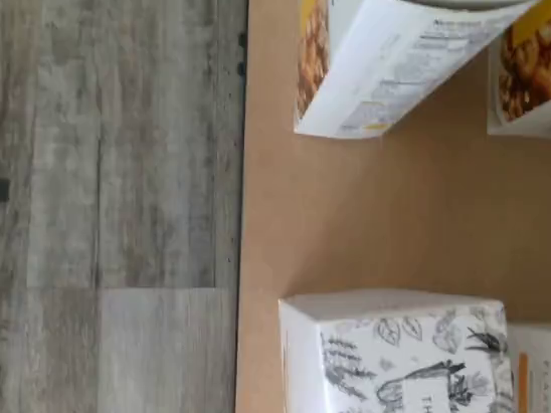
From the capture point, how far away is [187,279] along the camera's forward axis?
0.449 m

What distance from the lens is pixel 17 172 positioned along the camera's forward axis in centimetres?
44.6

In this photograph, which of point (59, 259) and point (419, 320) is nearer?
point (419, 320)

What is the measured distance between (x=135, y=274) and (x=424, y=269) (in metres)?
0.207

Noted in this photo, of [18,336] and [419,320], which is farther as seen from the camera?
[18,336]

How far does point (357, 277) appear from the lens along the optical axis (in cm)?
38.6

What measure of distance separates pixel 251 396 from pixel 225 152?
183 millimetres

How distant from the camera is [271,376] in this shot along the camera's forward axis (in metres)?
0.374

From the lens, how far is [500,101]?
382 millimetres

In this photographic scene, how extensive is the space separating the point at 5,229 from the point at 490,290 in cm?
33.9

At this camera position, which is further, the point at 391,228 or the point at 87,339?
the point at 87,339

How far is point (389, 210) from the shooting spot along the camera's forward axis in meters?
0.392

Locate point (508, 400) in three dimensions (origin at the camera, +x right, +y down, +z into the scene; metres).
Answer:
(0.076, 0.063, 0.199)

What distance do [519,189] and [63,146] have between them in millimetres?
323

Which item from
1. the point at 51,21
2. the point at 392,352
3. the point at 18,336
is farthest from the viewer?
the point at 51,21

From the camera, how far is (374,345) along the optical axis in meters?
0.199

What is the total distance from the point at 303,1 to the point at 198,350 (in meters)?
0.252

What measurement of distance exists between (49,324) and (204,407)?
0.126 m

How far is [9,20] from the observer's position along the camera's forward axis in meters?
0.460

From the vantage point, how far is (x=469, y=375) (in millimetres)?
198

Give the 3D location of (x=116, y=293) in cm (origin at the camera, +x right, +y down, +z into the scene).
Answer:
(-11.6, 6.4, 44.2)

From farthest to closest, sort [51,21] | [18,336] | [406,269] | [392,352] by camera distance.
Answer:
[51,21] > [18,336] > [406,269] > [392,352]

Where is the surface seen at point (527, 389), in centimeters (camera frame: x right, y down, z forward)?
(13.1, 9.5, 31.9)
